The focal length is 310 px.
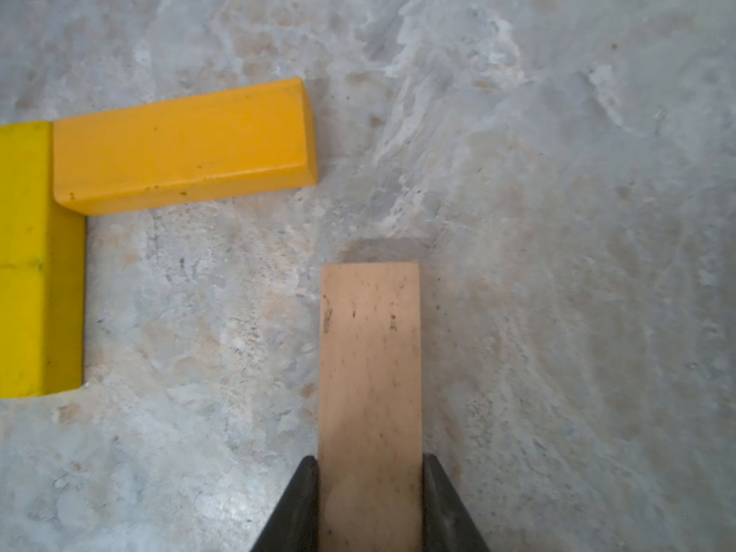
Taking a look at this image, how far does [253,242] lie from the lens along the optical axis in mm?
117

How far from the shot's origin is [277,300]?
0.113 meters

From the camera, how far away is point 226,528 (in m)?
0.104

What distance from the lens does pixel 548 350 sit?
10.5 centimetres

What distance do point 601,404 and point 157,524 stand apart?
160 millimetres

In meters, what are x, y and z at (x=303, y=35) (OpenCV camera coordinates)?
(-0.026, -0.089, 0.128)

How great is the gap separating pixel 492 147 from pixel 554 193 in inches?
1.05

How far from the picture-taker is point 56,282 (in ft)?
0.357

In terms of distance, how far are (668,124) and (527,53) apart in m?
0.054

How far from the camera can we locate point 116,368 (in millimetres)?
114

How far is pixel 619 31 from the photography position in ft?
0.387

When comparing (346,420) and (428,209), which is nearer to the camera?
(346,420)

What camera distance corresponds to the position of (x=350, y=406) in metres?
0.084

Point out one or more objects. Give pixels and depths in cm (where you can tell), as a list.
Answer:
- tan block [370,363]
- yellow block [23,257]: 10.7 cm
- orange-yellow block [182,146]: 10.7 cm

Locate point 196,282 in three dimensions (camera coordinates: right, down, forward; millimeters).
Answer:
(-65, 2, 117)

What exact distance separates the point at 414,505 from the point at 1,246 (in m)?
0.159

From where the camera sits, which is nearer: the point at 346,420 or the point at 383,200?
the point at 346,420

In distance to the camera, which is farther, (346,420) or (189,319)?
(189,319)
